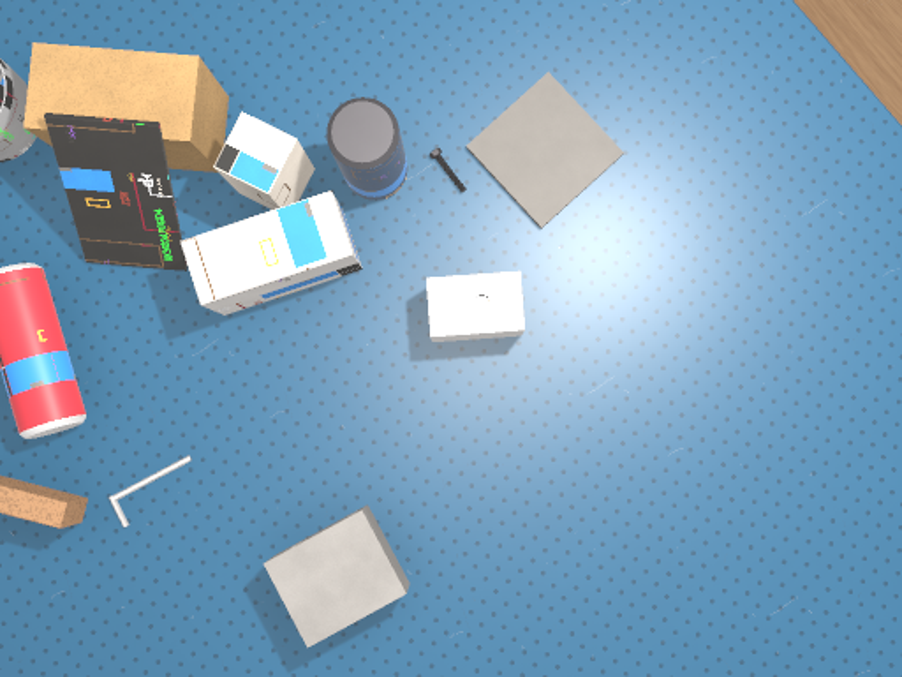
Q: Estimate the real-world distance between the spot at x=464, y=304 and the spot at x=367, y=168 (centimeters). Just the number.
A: 13
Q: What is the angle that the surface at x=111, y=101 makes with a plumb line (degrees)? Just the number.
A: 90
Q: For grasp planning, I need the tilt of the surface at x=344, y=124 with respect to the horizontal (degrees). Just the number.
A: 1
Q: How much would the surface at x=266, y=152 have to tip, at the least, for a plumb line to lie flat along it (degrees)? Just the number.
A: 90
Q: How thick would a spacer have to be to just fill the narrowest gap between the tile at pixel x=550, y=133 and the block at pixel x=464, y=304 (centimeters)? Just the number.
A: 5
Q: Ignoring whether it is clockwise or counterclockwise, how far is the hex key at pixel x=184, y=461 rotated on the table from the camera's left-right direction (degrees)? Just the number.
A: 28
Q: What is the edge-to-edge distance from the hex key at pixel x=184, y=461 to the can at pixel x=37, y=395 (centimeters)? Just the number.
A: 6
